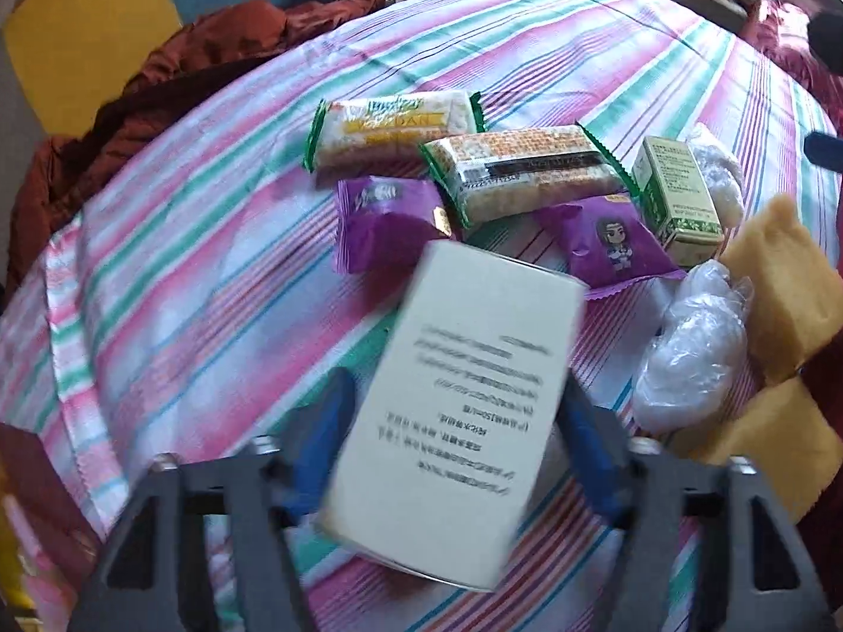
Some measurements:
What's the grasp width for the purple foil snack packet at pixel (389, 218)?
4.9 cm
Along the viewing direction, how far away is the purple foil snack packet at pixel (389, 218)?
14.8 cm
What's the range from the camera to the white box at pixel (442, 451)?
8.3 cm
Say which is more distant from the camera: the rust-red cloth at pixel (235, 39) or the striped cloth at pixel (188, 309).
The rust-red cloth
